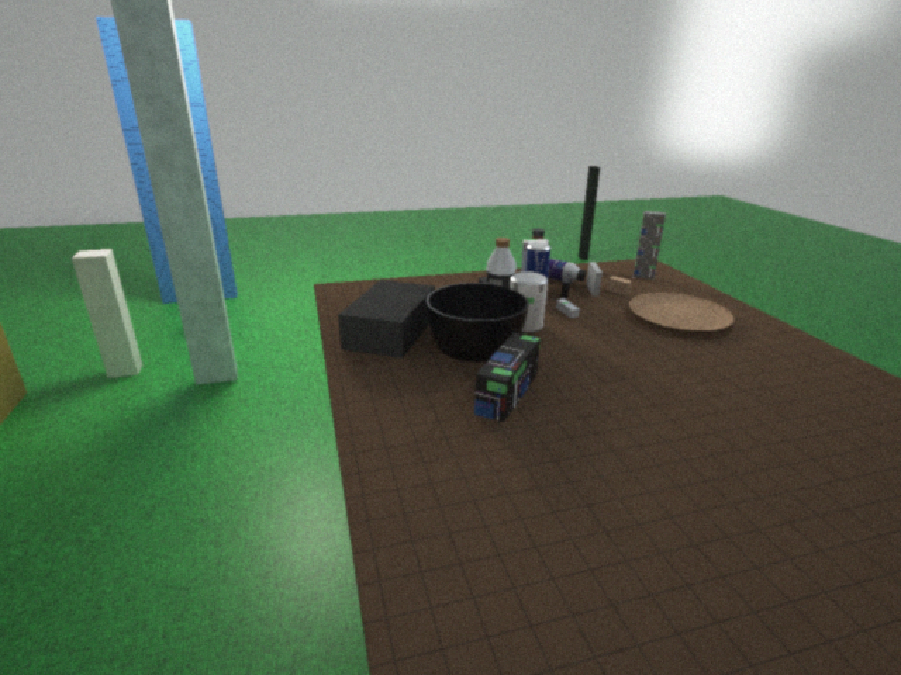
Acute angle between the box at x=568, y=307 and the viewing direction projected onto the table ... 20 deg
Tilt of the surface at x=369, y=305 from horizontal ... 0 deg
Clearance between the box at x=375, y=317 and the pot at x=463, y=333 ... 0.02 metres
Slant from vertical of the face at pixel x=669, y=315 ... 89 deg
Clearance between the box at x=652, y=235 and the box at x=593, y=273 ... 0.14 metres
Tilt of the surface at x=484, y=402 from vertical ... 0 deg
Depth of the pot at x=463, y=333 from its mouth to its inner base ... 0.09 metres
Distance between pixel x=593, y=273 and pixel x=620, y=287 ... 0.08 metres
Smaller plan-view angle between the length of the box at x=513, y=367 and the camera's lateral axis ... 64 deg
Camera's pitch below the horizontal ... 26 deg
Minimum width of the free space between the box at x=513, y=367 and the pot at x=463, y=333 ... 0.02 metres
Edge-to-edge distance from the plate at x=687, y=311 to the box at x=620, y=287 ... 0.04 metres
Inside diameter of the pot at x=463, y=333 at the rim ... 0.19 metres
